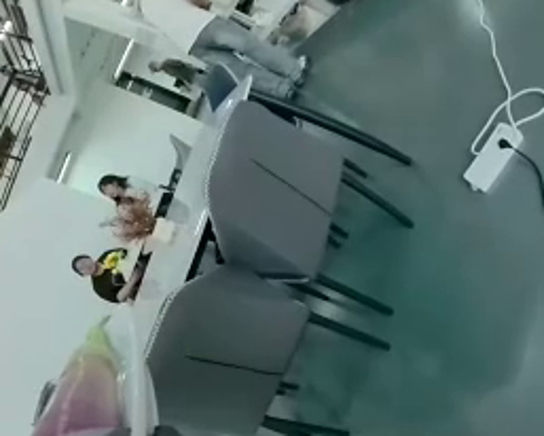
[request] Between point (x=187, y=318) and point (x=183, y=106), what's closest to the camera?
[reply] point (x=187, y=318)
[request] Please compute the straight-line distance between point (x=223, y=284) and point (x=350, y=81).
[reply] approx. 6.1 feet
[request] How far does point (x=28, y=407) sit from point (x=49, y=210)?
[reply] approx. 9.2 feet
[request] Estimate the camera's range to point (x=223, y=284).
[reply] approx. 2.3 feet
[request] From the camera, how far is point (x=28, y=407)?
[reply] approx. 9.7 feet
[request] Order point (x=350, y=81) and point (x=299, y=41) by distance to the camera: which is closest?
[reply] point (x=350, y=81)
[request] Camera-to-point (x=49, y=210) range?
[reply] approx. 10.9 feet
